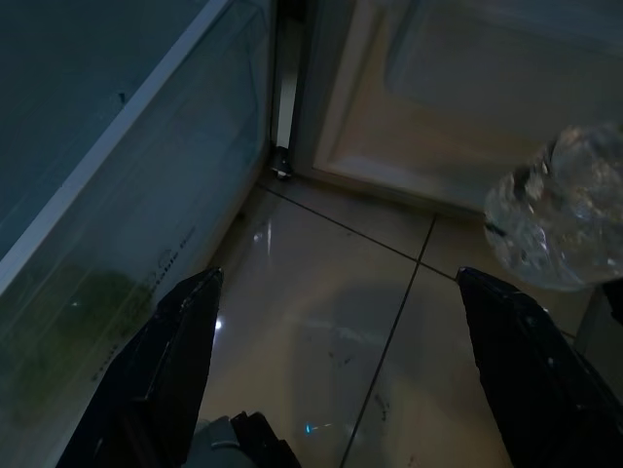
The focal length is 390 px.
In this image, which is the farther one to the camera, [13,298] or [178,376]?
[13,298]

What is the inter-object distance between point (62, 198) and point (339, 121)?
10.54 inches

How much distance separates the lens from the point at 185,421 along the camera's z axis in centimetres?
8.0

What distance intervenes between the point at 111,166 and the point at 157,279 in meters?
0.154

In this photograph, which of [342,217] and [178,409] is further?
[342,217]

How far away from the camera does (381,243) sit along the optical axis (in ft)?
1.858

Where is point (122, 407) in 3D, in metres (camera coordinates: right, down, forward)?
(-0.032, 0.029, 0.065)

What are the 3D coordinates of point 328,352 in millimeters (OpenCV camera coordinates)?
(22, 158, 512)

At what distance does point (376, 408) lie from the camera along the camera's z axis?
0.492 metres

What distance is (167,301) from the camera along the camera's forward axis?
8.7 centimetres

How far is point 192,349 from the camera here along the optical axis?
86 millimetres

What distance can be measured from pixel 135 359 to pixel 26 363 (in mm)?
222

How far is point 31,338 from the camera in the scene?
226 mm

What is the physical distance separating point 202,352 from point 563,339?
0.077 m

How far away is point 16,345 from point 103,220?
84 mm

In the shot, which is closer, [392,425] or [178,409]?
[178,409]

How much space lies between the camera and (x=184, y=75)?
253mm

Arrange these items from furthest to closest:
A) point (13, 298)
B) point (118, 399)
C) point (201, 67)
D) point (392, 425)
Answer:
1. point (392, 425)
2. point (201, 67)
3. point (13, 298)
4. point (118, 399)

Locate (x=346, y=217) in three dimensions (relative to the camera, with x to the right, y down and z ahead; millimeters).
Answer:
(51, -22, 572)

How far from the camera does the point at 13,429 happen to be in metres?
0.254

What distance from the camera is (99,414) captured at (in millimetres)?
64

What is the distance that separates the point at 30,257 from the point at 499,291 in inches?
8.47

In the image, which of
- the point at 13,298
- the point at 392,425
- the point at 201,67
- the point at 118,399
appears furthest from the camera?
the point at 392,425
